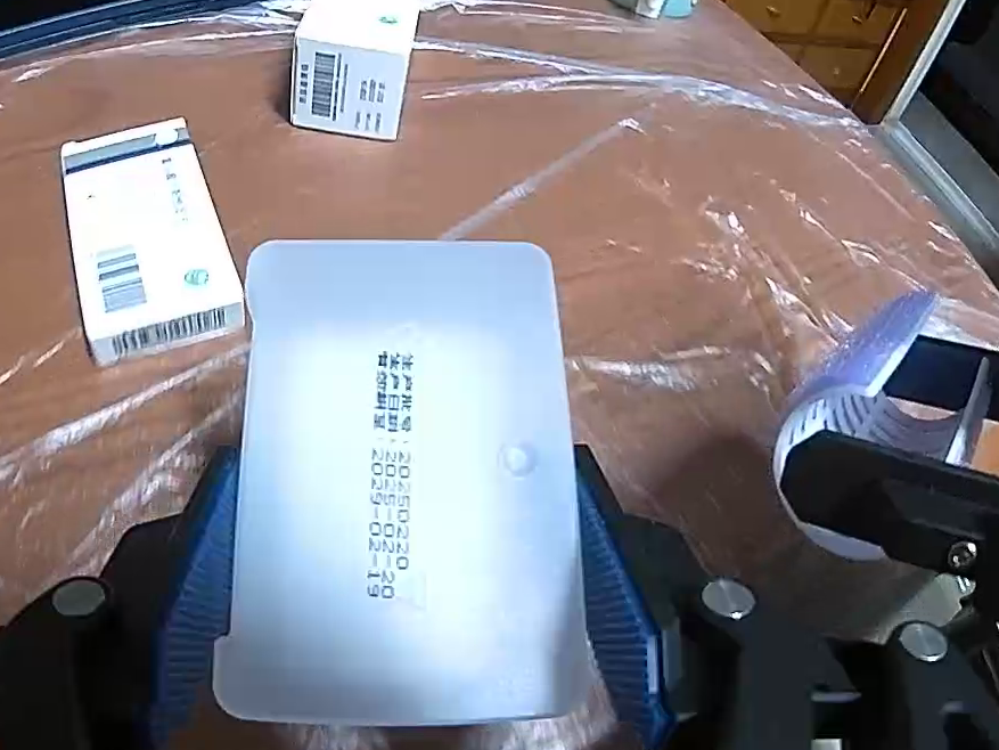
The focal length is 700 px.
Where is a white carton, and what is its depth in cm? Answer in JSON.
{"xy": [355, 56], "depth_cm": 25.7}
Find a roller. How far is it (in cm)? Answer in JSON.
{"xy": [861, 352], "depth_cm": 11.9}
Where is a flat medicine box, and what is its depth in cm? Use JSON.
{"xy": [149, 237], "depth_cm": 21.6}
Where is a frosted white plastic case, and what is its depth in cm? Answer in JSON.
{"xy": [406, 420], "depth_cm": 10.5}
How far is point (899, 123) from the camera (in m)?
2.09
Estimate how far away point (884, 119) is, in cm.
203.4
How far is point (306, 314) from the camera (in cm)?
11.3
